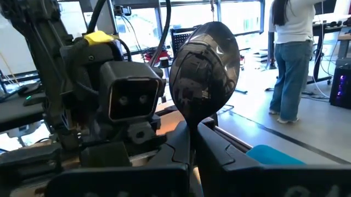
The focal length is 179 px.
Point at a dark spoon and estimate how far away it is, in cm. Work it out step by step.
Position in the image: (206, 65)
Edges: (174, 102), (235, 41)
Apparent span = sqrt((235 - 174)**2 + (102 - 41)**2) = 86 px
Actual span ~ 4.7 cm
Distance from the camera = focal length * actual span / apparent span = 179 * 4.7 / 86 = 9.8 cm
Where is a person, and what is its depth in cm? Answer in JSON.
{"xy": [290, 60], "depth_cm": 174.5}
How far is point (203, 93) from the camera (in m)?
0.093
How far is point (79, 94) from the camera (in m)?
0.203
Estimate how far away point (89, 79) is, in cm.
19.8
